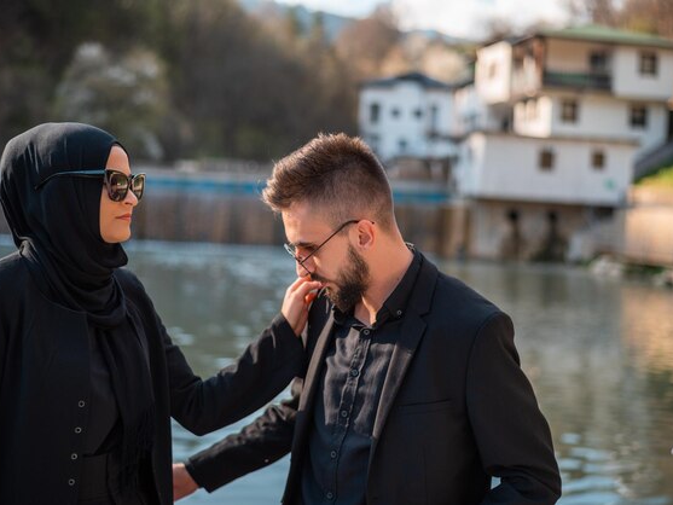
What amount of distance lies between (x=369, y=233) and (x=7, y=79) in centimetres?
4858

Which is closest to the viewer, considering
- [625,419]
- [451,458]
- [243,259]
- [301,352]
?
[451,458]

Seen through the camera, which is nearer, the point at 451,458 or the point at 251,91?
the point at 451,458

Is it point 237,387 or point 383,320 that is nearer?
point 383,320

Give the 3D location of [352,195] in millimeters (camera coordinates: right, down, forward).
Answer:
(42, -152, 2824)

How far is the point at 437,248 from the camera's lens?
41.8 metres

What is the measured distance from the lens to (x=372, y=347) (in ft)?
9.28

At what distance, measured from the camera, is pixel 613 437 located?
1015 centimetres

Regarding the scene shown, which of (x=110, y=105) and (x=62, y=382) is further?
(x=110, y=105)

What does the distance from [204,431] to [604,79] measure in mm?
43150

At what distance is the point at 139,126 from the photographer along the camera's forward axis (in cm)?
5116

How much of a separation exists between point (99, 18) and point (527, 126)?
24183 mm

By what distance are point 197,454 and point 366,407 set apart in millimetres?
891

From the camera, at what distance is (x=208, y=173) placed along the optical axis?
42.2 m

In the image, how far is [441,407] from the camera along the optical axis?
2.68m

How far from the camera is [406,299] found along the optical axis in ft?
9.23

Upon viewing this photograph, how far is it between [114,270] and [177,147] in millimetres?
56995

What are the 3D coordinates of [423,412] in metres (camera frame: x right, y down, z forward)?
(0.22, 0.40, 2.68)

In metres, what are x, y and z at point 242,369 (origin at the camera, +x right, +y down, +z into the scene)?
(-0.29, 0.36, 3.33)

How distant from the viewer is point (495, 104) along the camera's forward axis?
4835 cm

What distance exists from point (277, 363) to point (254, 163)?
5931 cm

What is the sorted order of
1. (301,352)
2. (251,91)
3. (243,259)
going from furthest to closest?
(251,91)
(243,259)
(301,352)

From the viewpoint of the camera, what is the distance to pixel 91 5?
55614mm
